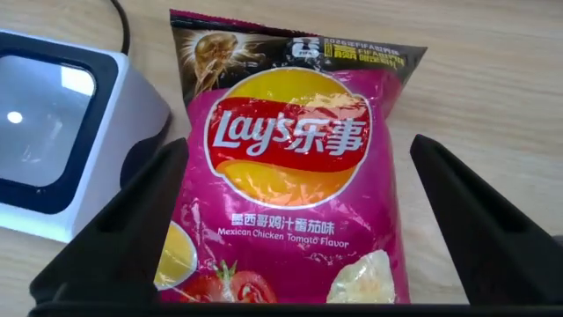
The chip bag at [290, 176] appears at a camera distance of 15 centimeters.
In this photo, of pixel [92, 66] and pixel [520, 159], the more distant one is pixel [520, 159].
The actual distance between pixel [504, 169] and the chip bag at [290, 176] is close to 20 centimeters.
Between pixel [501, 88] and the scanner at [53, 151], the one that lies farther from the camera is pixel [501, 88].
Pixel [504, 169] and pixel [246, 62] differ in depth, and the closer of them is pixel [246, 62].
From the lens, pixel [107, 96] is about 17 centimeters away.
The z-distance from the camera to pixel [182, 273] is 15 centimeters.
